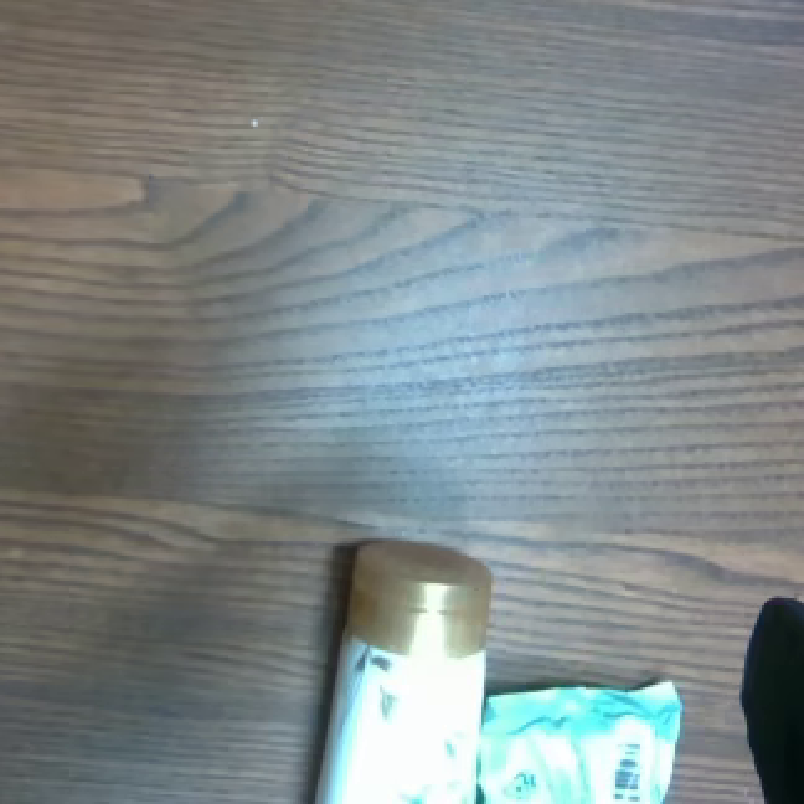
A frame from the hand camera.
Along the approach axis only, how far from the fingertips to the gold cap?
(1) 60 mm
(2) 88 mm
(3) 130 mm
3
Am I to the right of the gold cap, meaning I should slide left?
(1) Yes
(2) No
2
